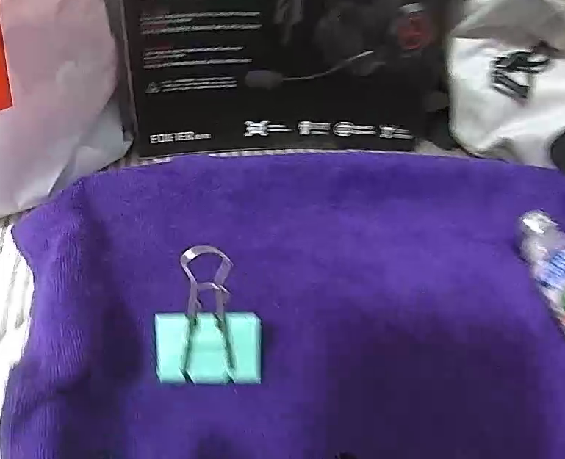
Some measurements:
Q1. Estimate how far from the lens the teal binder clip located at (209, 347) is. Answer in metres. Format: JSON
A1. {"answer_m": 0.174}

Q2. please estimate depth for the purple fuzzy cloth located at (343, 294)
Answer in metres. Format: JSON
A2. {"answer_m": 0.220}

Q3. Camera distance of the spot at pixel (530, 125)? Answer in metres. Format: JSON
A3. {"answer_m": 0.297}

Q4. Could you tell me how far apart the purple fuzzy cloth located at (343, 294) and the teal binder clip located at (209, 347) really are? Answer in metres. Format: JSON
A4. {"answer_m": 0.077}

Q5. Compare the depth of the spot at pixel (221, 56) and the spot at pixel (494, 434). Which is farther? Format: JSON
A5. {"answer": "spot at pixel (221, 56)"}

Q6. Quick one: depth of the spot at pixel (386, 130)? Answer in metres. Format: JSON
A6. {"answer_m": 0.332}

